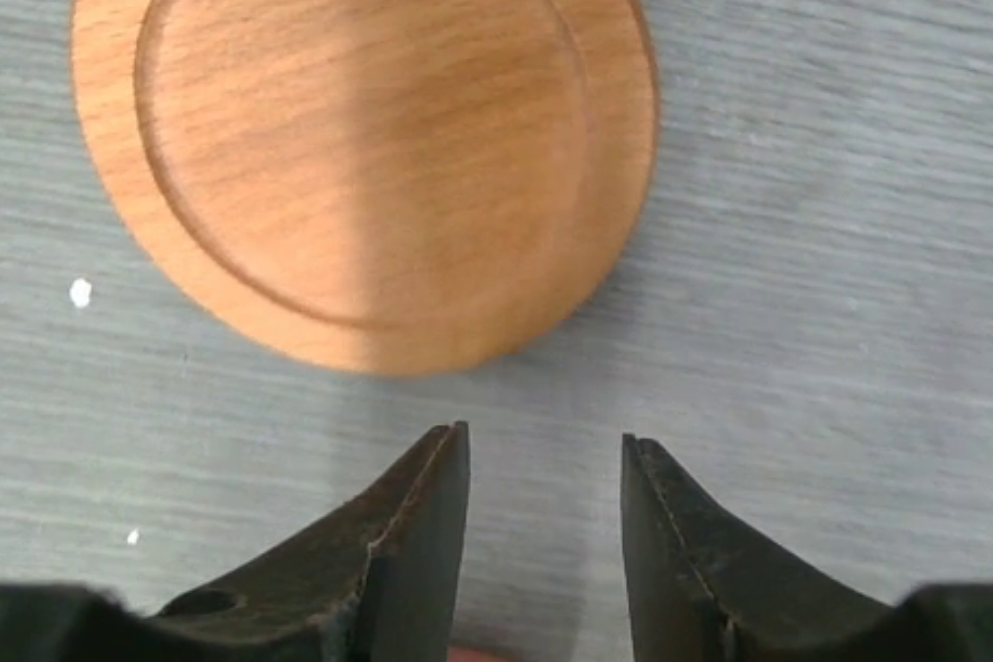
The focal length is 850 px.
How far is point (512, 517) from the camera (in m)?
0.183
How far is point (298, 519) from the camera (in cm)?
18.4
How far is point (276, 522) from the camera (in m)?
0.184
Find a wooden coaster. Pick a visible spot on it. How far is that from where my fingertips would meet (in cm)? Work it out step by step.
Where the fingertips would meet: pixel (540, 455), depth: about 14.9 cm
Wooden coaster: pixel (367, 98), depth: about 12.8 cm
Ahead = object depth - fingertip depth = 12.8 - 14.9 = -2.1 cm
Right of the fingertips: about -2.6 cm
Down from the fingertips: about -5.6 cm
Straight-line distance = sqrt(ahead^2 + right^2 + down^2) = sqrt((-2.1)^2 + (-2.6)^2 + (-5.6)^2) = 6.5 cm
